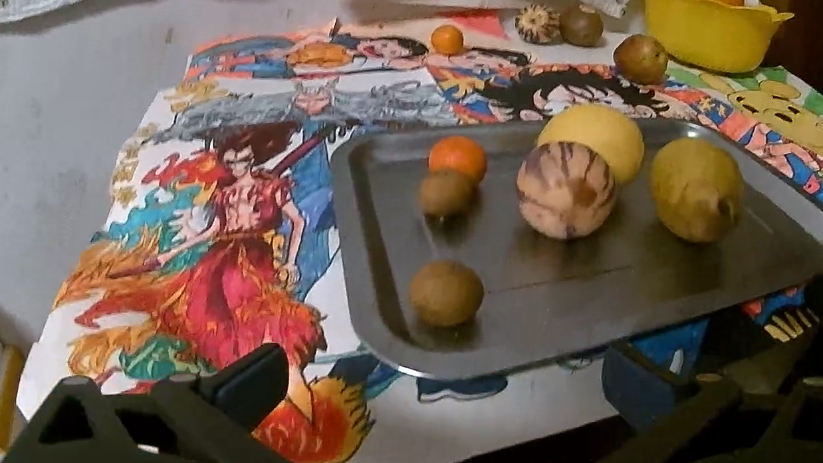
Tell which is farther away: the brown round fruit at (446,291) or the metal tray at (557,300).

the metal tray

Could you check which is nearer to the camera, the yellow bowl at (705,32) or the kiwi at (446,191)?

Looks like the kiwi.

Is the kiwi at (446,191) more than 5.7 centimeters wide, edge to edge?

no

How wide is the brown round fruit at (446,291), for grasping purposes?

I'd put it at 2.9 centimeters.

